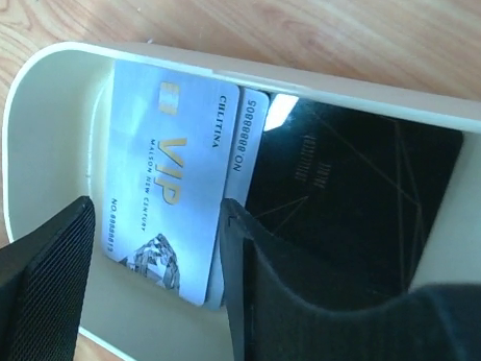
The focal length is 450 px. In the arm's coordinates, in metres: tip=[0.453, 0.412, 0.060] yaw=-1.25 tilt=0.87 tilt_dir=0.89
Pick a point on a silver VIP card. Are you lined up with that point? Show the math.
Silver VIP card: pixel (165, 177)
Going straight down, the gripper lands at: (190, 194)
Gap right in the image ≈ -0.011 m
Gap up in the image ≈ 0.005 m
Image right, in the arm's axes = (cos(yaw), sin(yaw)) = (cos(-1.25), sin(-1.25)) = (0.315, -0.949)
Image up, in the arm's axes = (-sin(yaw), cos(yaw)) = (0.949, 0.315)
Move = gap right × image right + gap up × image up = -0.011 × (0.315, -0.949) + 0.005 × (0.949, 0.315) = (0.001, 0.012) m
Target = tip + move = (0.453, 0.412) + (0.001, 0.012) = (0.454, 0.424) m
Length of the move = √(0.001² + 0.012²) = 0.012 m
Lined up (within 0.02 m)? 0.012 < 0.02, so yes
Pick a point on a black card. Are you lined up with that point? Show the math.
Black card: pixel (353, 185)
Going straight down, the gripper lands at: (190, 194)
Gap right in the image ≈ 0.057 m
Gap up in the image ≈ 0.010 m
Image right, in the arm's axes = (cos(yaw), sin(yaw)) = (cos(-1.25), sin(-1.25)) = (0.315, -0.949)
Image up, in the arm's axes = (-sin(yaw), cos(yaw)) = (0.949, 0.315)
Move = gap right × image right + gap up × image up = 0.057 × (0.315, -0.949) + 0.010 × (0.949, 0.315) = (0.027, -0.051) m
Target = tip + move = (0.453, 0.412) + (0.027, -0.051) = (0.480, 0.361) m
Length of the move = √(0.027² + (-0.051)²) = 0.058 m
Lined up (within 0.02 m)? 0.058 ≥ 0.02, so no
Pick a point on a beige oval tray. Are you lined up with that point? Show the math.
Beige oval tray: pixel (51, 79)
Going straight down, the gripper lands at: (190, 194)
Gap right in the image ≈ -0.047 m
Gap up in the image ≈ 0.042 m
Image right, in the arm's axes = (cos(yaw), sin(yaw)) = (cos(-1.25), sin(-1.25)) = (0.315, -0.949)
Image up, in the arm's axes = (-sin(yaw), cos(yaw)) = (0.949, 0.315)
Move = gap right × image right + gap up × image up = -0.047 × (0.315, -0.949) + 0.042 × (0.949, 0.315) = (0.025, 0.058) m
Target = tip + move = (0.453, 0.412) + (0.025, 0.058) = (0.478, 0.470) m
Length of the move = √(0.025² + 0.058²) = 0.063 m
Lined up (within 0.02 m)? 0.063 ≥ 0.02, so no
